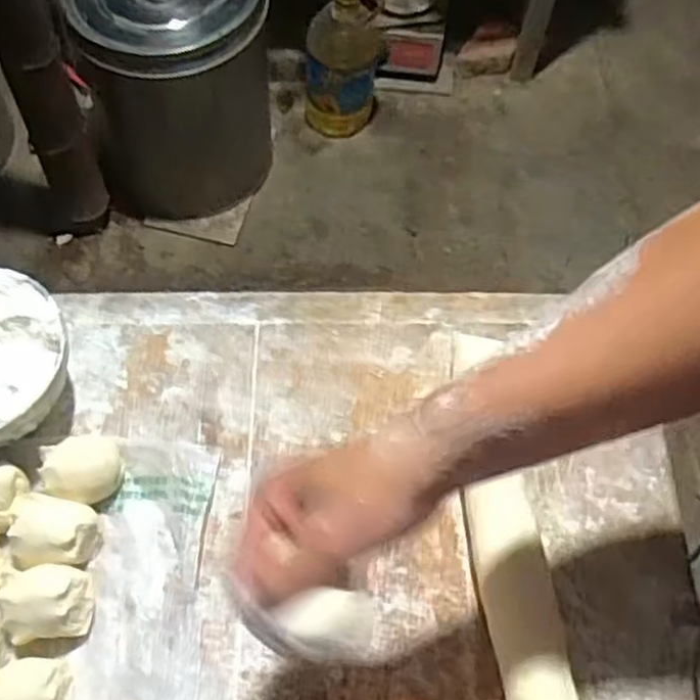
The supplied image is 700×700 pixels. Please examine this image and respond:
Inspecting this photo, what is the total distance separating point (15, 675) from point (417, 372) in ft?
1.168

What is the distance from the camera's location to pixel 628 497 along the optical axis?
0.563 m

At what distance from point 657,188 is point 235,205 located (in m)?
0.983

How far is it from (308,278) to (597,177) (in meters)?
0.688

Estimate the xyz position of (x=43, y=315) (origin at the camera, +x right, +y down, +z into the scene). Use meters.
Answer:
(-0.227, -0.026, 0.547)

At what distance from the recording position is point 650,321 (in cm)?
36.8

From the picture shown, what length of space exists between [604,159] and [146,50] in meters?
1.040

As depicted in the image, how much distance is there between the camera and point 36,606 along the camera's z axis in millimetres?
467

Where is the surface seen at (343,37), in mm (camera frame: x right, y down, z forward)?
(-19, -719, 1795)

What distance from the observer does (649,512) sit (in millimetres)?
560

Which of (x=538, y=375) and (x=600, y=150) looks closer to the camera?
(x=538, y=375)

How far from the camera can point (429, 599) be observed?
52.0cm

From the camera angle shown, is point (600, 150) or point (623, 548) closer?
point (623, 548)

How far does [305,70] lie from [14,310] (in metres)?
1.416

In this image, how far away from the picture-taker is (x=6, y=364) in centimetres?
52.6

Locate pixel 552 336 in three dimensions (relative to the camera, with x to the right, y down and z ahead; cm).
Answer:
(9.5, -0.6, 37.6)

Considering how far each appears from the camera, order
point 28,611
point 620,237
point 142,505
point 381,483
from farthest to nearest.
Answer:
point 620,237
point 142,505
point 28,611
point 381,483

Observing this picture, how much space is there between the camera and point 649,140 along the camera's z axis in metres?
1.900

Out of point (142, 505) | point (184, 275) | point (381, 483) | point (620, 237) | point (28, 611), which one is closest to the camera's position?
point (381, 483)

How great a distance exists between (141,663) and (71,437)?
0.171 metres

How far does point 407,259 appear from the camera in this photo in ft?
5.985

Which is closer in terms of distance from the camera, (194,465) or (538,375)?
(538,375)

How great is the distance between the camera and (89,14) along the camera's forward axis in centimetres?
134.0
